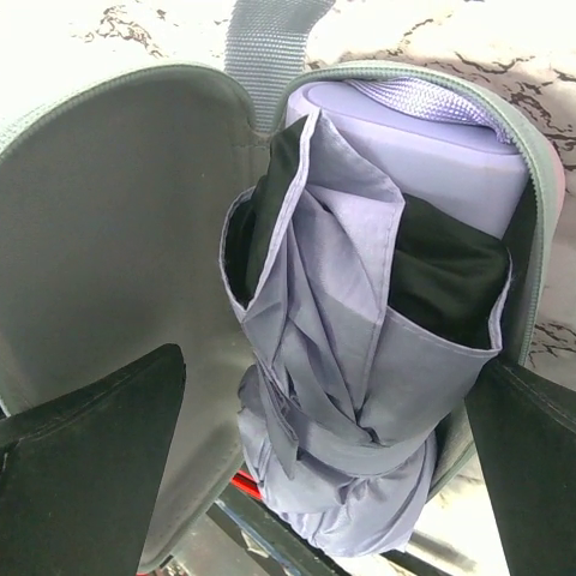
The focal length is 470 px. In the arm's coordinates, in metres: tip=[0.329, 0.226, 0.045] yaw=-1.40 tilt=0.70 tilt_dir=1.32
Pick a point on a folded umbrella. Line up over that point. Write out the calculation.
Folded umbrella: at (349, 276)
Going straight down, the gripper lands at: (321, 352)
Gap right in the image: about 0.018 m
Gap up in the image: about 0.041 m
Image right, in the arm's axes = (cos(yaw), sin(yaw)) = (cos(-1.40), sin(-1.40)) = (0.170, -0.985)
Image up, in the arm's axes = (-sin(yaw), cos(yaw)) = (0.985, 0.170)
Move = gap right * image right + gap up * image up = 0.018 * (0.170, -0.985) + 0.041 * (0.985, 0.170) = (0.043, -0.011) m
Target = tip + move = (0.329, 0.226) + (0.043, -0.011) = (0.372, 0.215) m
Distance to move = sqrt(0.043^2 + (-0.011)^2) = 0.044 m
Lined up to begin with (within 0.02 m)? 0.044 >= 0.02, so no
